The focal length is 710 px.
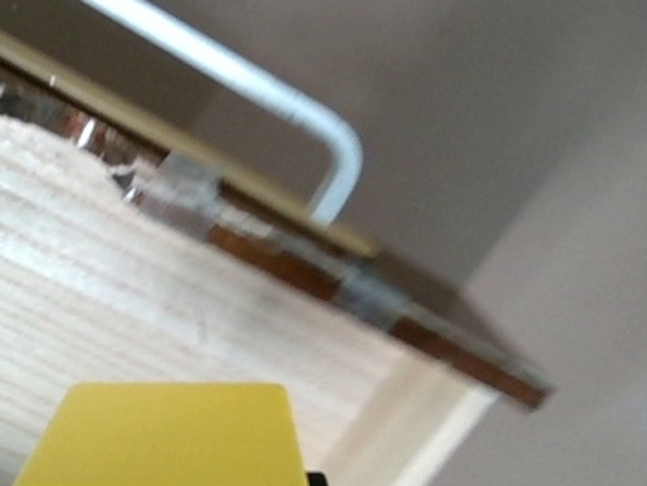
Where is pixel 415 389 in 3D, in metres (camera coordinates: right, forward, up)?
(0.034, 0.272, -0.055)

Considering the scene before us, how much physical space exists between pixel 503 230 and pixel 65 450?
12.44 inches

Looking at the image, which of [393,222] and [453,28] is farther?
[393,222]

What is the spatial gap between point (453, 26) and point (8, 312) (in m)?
0.246

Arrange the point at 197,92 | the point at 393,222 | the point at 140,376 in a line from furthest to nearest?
the point at 393,222, the point at 197,92, the point at 140,376

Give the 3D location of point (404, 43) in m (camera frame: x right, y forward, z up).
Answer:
(0.039, 0.357, 0.098)

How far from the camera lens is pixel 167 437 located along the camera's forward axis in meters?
0.133

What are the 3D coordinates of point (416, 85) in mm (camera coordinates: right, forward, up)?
(46, 365, 79)

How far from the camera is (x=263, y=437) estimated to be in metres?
0.136

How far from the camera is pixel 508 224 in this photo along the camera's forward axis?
1.316ft

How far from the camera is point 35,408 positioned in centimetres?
27.9

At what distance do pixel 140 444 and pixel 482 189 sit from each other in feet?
0.969

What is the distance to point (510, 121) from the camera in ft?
1.244

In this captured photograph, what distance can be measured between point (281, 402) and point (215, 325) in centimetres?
12.9

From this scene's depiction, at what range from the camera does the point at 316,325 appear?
0.284 meters

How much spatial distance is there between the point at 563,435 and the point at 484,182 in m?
0.181

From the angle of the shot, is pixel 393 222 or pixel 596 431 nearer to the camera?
pixel 393 222

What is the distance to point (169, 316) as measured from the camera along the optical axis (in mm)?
272

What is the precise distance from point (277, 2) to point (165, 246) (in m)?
0.145

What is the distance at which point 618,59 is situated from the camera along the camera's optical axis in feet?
1.226

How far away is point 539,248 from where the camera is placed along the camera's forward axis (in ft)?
1.344

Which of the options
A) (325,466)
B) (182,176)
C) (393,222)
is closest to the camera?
(182,176)
